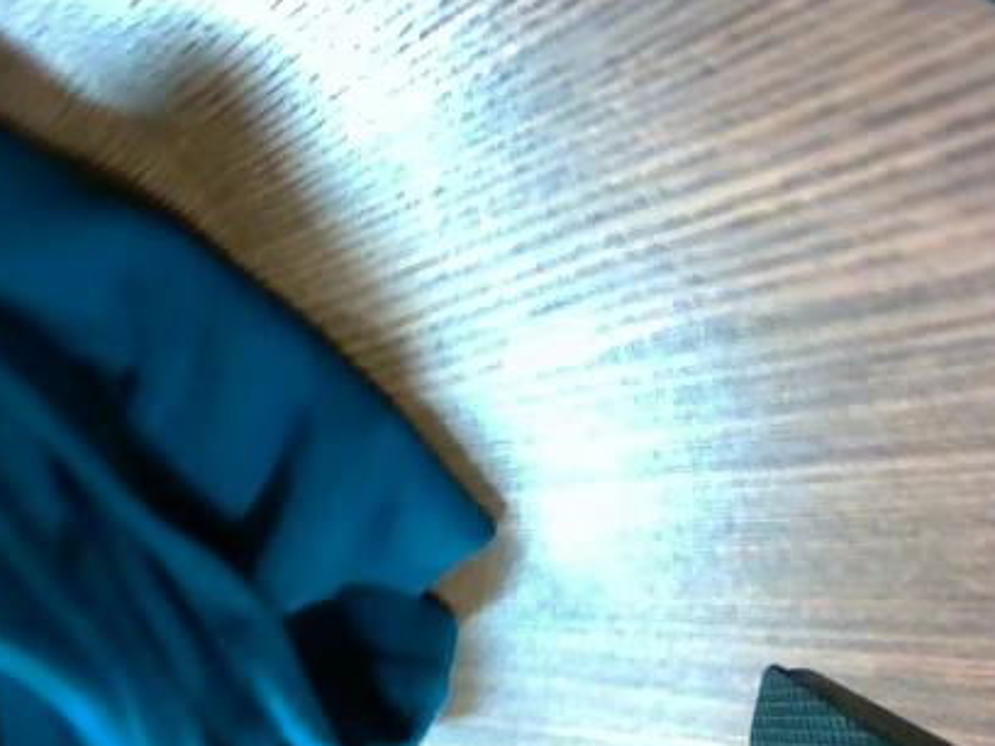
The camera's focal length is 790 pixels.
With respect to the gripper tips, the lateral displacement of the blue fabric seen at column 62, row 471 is 7.3 cm to the left.
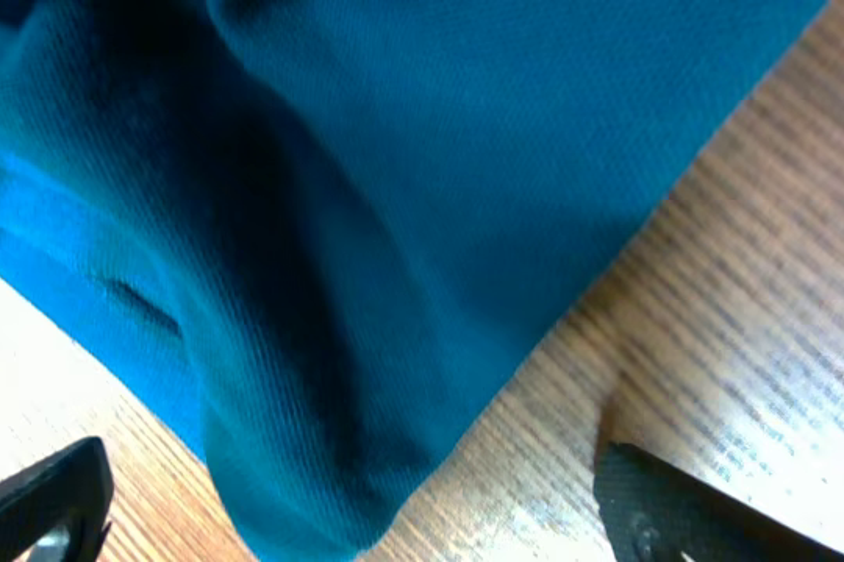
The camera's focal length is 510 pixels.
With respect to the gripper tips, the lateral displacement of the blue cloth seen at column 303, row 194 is 1.3 cm to the left.
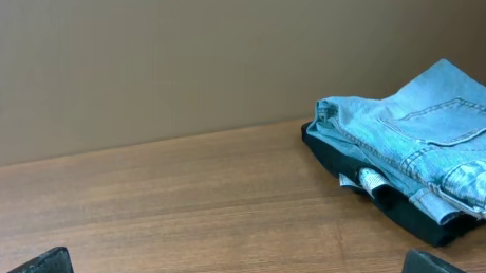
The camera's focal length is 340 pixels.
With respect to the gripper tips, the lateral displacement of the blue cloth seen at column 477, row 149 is 21.4 cm to the right.
